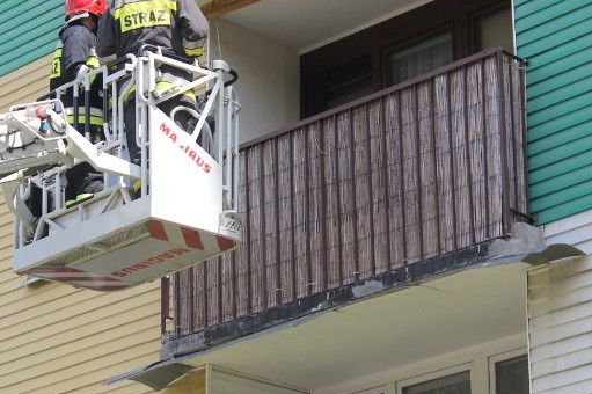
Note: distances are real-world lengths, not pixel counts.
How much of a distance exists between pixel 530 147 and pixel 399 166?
102 centimetres

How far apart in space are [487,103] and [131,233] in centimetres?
275

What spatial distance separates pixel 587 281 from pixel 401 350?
8.05ft

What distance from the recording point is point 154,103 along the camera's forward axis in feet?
44.7

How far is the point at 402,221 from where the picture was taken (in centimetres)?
1444

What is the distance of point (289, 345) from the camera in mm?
15385

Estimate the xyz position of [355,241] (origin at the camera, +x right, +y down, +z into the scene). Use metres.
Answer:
(0.45, 0.34, 14.78)

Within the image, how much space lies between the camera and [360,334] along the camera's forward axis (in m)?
15.2

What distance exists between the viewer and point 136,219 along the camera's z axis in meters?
13.2

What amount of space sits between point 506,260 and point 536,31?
1.98 meters

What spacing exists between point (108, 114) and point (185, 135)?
3.13ft

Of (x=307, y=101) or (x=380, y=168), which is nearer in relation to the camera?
(x=380, y=168)

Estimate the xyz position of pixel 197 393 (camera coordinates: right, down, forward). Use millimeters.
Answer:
(-812, 1618, 16090)

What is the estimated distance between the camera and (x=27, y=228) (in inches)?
569

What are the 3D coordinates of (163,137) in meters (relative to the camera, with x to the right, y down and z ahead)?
(-0.91, -0.41, 13.40)

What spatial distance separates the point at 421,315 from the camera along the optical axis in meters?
14.8

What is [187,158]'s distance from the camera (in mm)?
13531

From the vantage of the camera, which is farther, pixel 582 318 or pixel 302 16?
pixel 302 16

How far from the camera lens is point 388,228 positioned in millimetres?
14520

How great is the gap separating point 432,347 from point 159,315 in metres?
2.58
